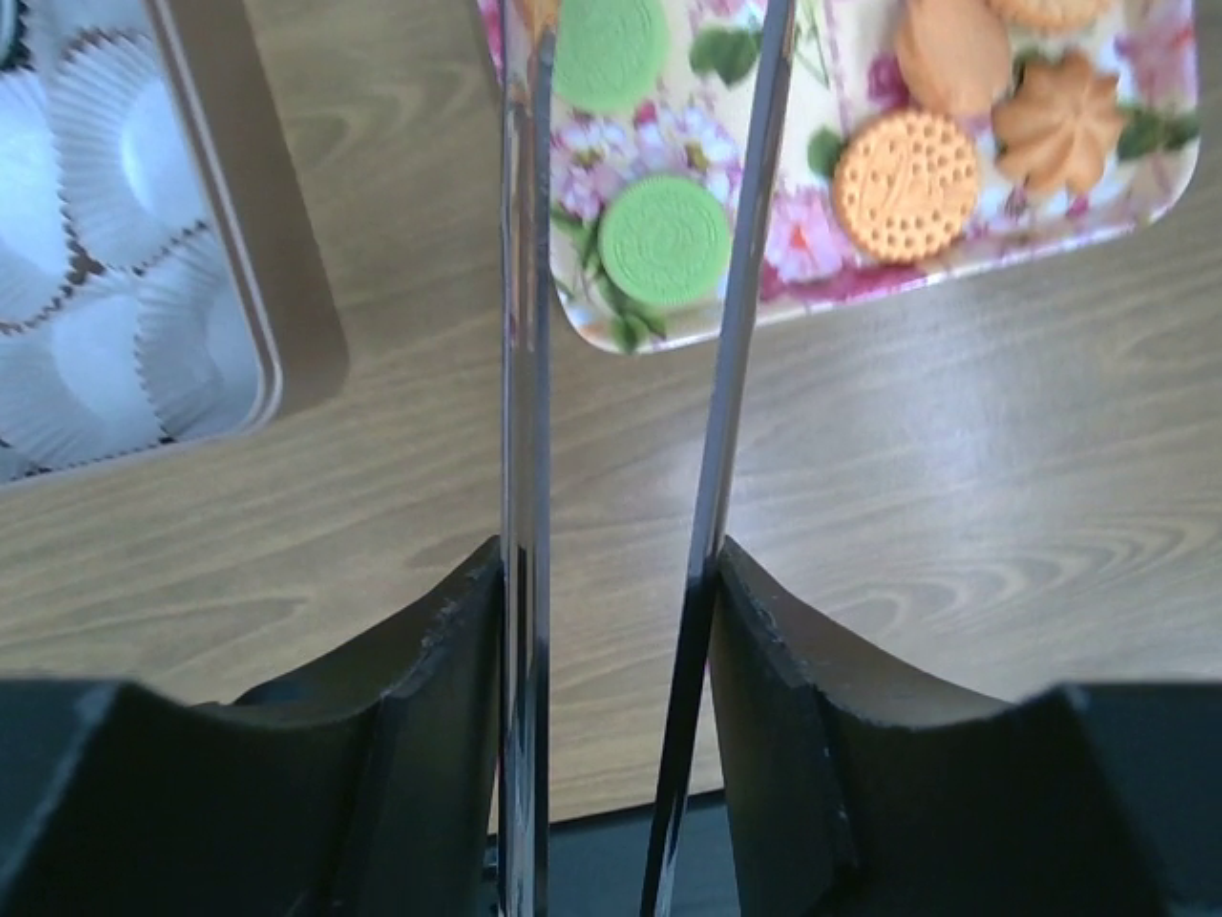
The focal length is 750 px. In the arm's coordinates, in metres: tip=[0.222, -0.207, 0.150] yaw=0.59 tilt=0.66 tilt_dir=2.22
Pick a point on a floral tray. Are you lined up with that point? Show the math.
Floral tray: pixel (690, 128)
Spot straight below the gripper: (629, 430)
Offset right in the picture ≈ 0.022 m
Offset up in the picture ≈ 0.106 m
Picture right, in the arm's axes = (cos(yaw), sin(yaw)) = (cos(0.59), sin(0.59)) = (0.831, 0.556)
Picture up, in the arm's axes = (-sin(yaw), cos(yaw)) = (-0.556, 0.831)
Move = offset right × picture right + offset up × picture up = 0.022 × (0.831, 0.556) + 0.106 × (-0.556, 0.831) = (-0.041, 0.100) m
Goal = tip + move = (0.222, -0.207) + (-0.041, 0.100) = (0.181, -0.107) m
Length of the move = √((-0.041)² + 0.100²) = 0.108 m
Lined up (within 0.02 m)? 0.108 ≥ 0.02, so no
